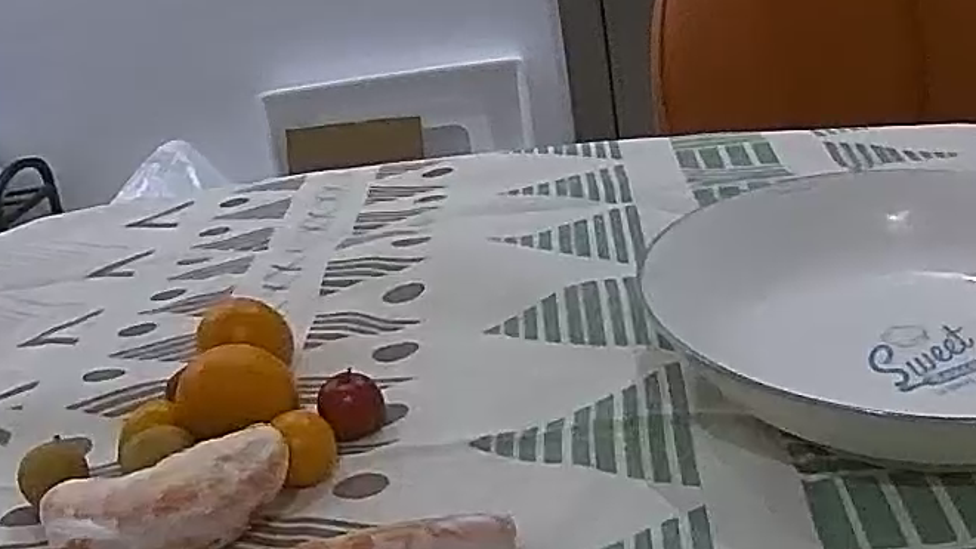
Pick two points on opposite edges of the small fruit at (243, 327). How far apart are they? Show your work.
True span: about 3.6 cm
Edges: (202, 322), (293, 333)
Span in the image = sqrt((293 - 202)^2 + (333 - 322)^2) = 92 px
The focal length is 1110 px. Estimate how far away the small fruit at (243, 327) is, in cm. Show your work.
Depth = focal length * true span / span in the image = 1110 * 3.6 / 92 = 43.4 cm
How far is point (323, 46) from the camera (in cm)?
185.4
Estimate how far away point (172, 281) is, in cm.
55.9
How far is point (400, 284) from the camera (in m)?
0.488
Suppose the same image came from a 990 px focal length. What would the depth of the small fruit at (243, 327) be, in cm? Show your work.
Depth = focal length * true span / span in the image = 990 * 3.6 / 92 = 38.7 cm
